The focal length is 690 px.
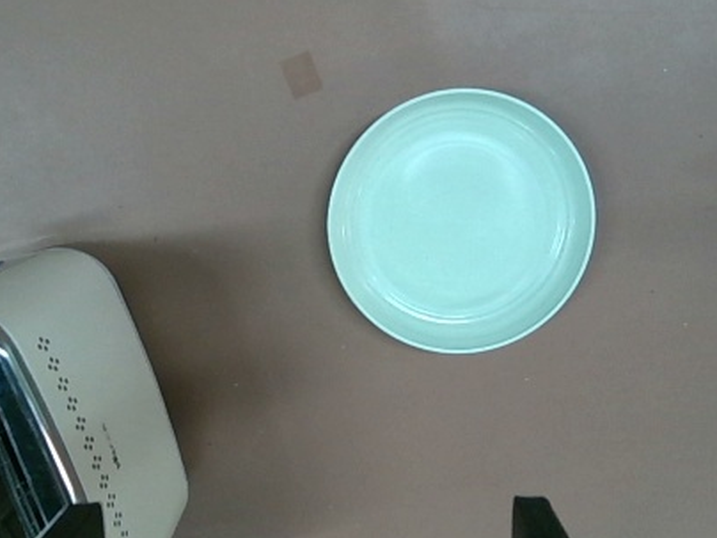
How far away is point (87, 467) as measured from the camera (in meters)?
0.41

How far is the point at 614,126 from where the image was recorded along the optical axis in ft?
1.71

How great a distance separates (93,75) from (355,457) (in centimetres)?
36.6

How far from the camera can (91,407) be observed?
42.6cm

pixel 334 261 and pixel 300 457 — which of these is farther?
pixel 300 457

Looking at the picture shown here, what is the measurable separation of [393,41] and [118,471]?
35.3 centimetres

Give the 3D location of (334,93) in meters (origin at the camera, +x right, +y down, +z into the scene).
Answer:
(-0.018, -0.132, 0.513)

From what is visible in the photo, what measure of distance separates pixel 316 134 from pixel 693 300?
328 mm

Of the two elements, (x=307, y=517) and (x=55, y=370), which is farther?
(x=307, y=517)

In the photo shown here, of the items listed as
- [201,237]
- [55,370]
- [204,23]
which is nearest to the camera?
[55,370]

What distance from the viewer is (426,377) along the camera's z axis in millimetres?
562

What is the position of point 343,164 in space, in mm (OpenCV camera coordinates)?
(-11, -77, 502)

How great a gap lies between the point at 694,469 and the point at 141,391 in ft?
1.50

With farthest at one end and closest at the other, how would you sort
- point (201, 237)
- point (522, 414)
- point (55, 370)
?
point (522, 414)
point (201, 237)
point (55, 370)

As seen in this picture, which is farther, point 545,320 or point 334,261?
point 545,320

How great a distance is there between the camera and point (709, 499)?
58.9 cm

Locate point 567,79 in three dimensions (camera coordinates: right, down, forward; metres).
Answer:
(0.157, -0.143, 0.513)

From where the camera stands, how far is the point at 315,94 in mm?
513

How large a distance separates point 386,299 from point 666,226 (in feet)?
0.75

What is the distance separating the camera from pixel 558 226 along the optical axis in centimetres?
52.4

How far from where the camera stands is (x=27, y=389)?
14.70 inches

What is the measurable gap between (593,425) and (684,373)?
85 millimetres

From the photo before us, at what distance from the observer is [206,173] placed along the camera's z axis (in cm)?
52.5
